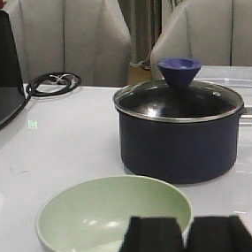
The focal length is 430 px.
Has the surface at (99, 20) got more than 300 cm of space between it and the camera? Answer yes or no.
no

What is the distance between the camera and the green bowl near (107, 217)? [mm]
474 mm

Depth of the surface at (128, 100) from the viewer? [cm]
57.3 cm

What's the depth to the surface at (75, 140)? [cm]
68.8 cm

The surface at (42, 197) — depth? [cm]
53.0 cm

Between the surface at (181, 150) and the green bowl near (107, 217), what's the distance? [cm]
12.0 cm

